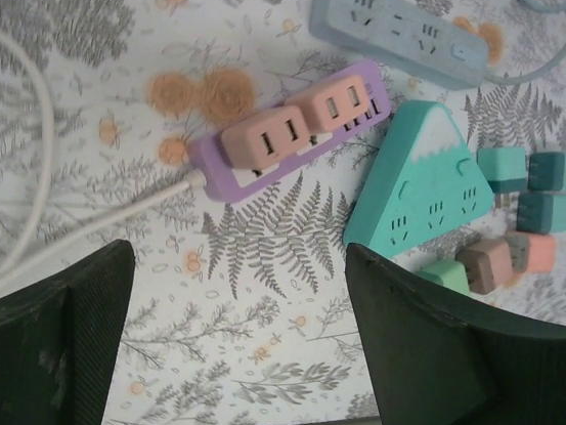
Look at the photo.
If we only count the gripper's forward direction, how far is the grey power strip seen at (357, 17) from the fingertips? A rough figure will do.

approximately 22 centimetres

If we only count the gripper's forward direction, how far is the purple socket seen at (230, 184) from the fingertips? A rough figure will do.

approximately 10 centimetres

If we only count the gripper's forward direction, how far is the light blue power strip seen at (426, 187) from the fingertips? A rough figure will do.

approximately 14 centimetres

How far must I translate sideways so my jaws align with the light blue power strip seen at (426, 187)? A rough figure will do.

right by 15 centimetres

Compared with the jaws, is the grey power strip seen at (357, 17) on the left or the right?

right

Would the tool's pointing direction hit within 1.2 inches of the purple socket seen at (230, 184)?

no

